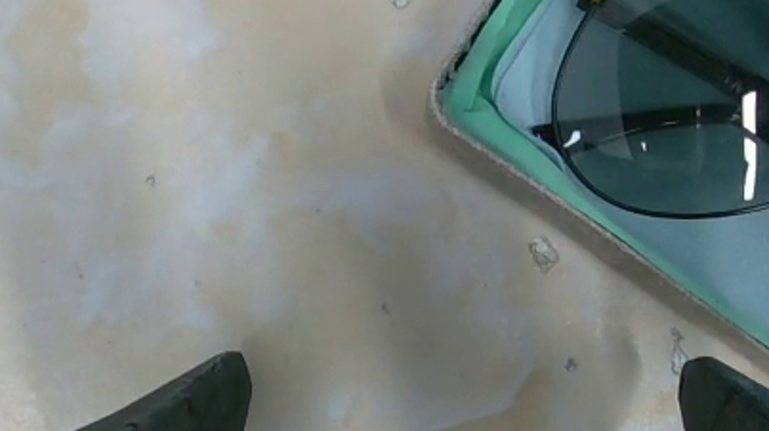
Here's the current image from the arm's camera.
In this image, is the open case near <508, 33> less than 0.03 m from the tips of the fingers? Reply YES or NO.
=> NO
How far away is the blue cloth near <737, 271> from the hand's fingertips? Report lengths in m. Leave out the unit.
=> 0.065
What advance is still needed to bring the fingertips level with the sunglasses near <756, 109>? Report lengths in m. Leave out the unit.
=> 0.041
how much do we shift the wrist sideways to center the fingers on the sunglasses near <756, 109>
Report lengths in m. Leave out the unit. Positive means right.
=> 0.058
